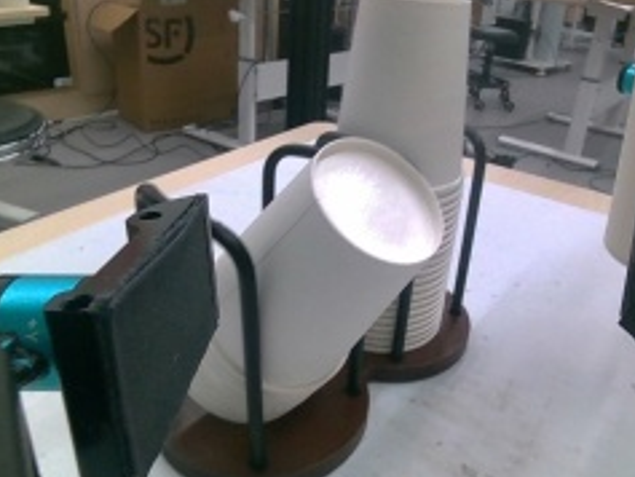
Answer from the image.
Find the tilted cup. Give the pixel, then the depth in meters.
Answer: (320, 277), 0.20 m
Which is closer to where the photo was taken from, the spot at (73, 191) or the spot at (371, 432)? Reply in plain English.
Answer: The spot at (73, 191) and the spot at (371, 432) differ in depth, and the closer of them is the spot at (371, 432).
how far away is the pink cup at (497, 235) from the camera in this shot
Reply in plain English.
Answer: This photo doesn't show any pink cup.
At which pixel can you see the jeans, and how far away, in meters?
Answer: I can't spot any jeans.
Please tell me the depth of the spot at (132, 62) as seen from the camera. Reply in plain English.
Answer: From the lens, the spot at (132, 62) is about 2.54 m away.
